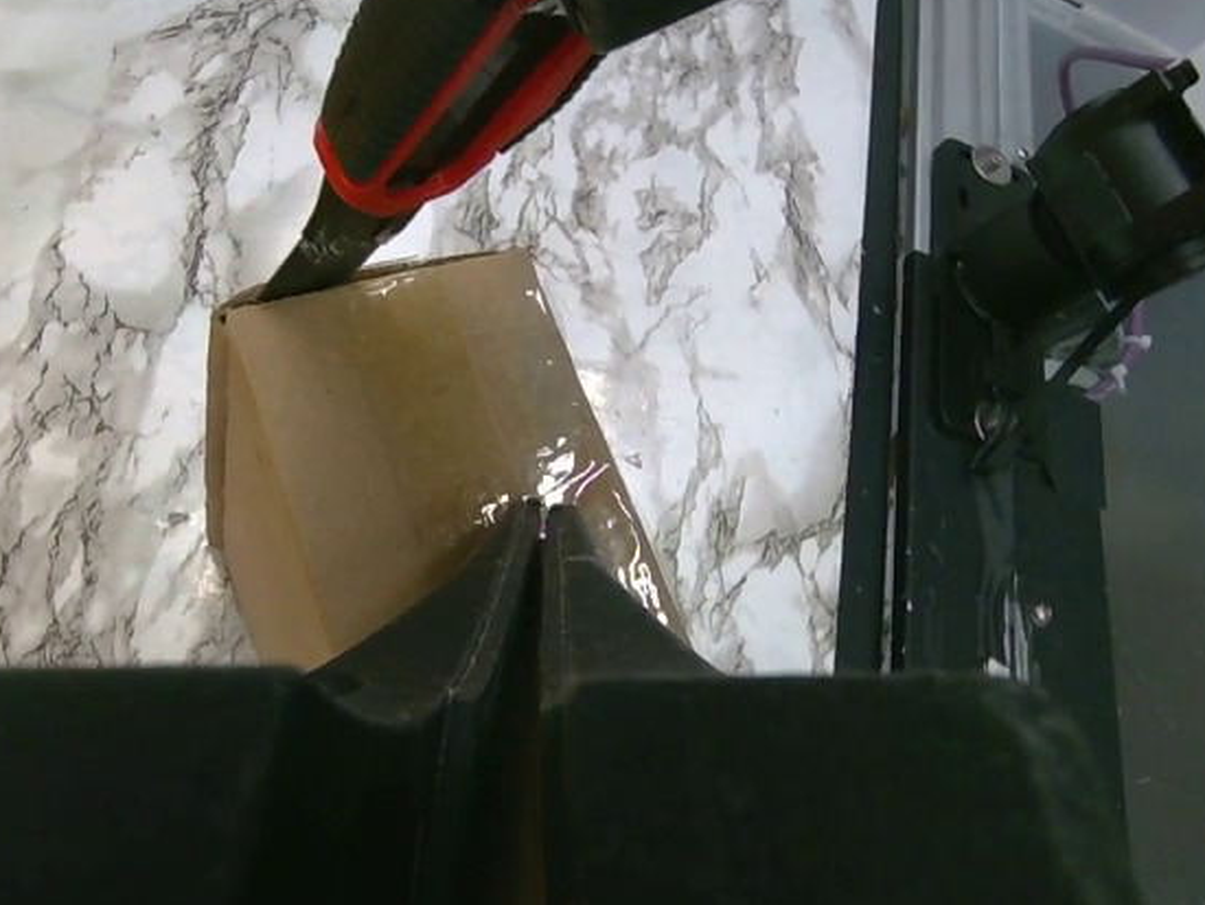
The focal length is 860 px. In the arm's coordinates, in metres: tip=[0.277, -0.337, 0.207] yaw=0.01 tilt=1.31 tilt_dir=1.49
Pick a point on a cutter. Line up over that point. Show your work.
Cutter: pixel (443, 88)
Where the gripper would land: (399, 668)
Offset right in the picture ≈ -0.030 m (as if seen from straight overhead; perspective puts the point's pixel right of the landing spot)
Offset up in the picture ≈ 0.034 m
Picture right, in the arm's axes = (cos(yaw), sin(yaw)) = (cos(0.01), sin(0.01)) = (1.000, 0.010)
Picture up, in the arm's axes = (-sin(yaw), cos(yaw)) = (-0.010, 1.000)
Move = offset right × picture right + offset up × picture up = -0.030 × (1.000, 0.010) + 0.034 × (-0.010, 1.000) = (-0.030, 0.034) m
New position = tip + move = (0.277, -0.337) + (-0.030, 0.034) = (0.247, -0.303) m
Distance to move = √((-0.030)² + 0.034²) = 0.045 m
Lined up before the move (within 0.02 m)? 0.045 ≥ 0.02, so no
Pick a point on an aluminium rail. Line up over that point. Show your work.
Aluminium rail: pixel (921, 209)
Where the gripper would land: (399, 668)
Offset right in the picture ≈ 0.284 m
Offset up in the picture ≈ 0.272 m
Picture right, in the arm's axes = (cos(yaw), sin(yaw)) = (cos(0.01), sin(0.01)) = (1.000, 0.010)
Picture up, in the arm's axes = (-sin(yaw), cos(yaw)) = (-0.010, 1.000)
Move = offset right × picture right + offset up × picture up = 0.284 × (1.000, 0.010) + 0.272 × (-0.010, 1.000) = (0.281, 0.275) m
New position = tip + move = (0.277, -0.337) + (0.281, 0.275) = (0.558, -0.062) m
Distance to move = √(0.281² + 0.275²) = 0.393 m
Lined up before the move (within 0.02 m)? 0.393 ≥ 0.02, so no
